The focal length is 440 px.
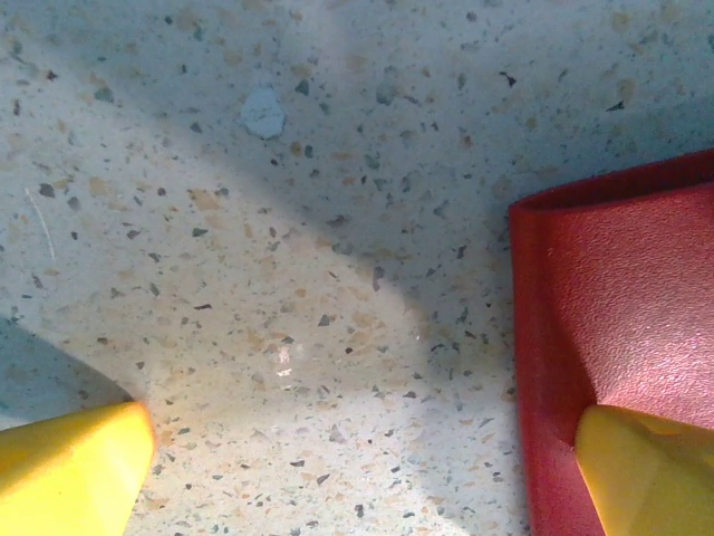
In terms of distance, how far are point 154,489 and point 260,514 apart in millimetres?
26

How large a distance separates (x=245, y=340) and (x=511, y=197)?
2.35 inches

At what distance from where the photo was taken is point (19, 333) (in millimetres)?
83

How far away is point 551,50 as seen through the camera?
75 mm

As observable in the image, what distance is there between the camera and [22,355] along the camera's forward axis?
85 millimetres

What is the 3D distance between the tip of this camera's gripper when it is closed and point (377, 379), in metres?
0.011

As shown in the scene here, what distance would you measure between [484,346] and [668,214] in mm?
43

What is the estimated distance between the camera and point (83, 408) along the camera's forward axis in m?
0.090

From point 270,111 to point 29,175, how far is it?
0.043 metres

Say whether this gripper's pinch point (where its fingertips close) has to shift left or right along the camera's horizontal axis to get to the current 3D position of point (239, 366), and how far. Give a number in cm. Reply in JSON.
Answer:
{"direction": "left", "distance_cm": 2.6}

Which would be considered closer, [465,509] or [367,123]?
[367,123]

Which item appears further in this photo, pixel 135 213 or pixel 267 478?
pixel 267 478

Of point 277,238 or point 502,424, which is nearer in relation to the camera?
point 277,238

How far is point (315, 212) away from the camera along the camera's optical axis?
81mm

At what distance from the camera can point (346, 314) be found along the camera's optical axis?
0.088 meters

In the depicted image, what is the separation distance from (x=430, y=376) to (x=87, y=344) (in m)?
0.071

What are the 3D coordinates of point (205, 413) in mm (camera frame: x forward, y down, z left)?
(94, 32, 33)

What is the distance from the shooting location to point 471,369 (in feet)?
0.314

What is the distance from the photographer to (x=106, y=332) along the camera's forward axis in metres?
0.085

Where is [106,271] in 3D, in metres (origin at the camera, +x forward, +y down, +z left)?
(0.081, 0.001, 0.047)

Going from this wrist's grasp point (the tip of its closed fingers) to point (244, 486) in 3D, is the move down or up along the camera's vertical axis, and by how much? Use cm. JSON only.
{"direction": "down", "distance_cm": 1.7}

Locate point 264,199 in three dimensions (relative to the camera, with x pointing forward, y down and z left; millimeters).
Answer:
(79, -12, 17)

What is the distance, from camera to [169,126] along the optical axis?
0.073 meters

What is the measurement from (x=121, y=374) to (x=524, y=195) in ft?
0.290

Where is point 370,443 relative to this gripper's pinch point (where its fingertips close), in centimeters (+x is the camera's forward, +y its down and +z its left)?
(0.7, 0.7, -0.2)
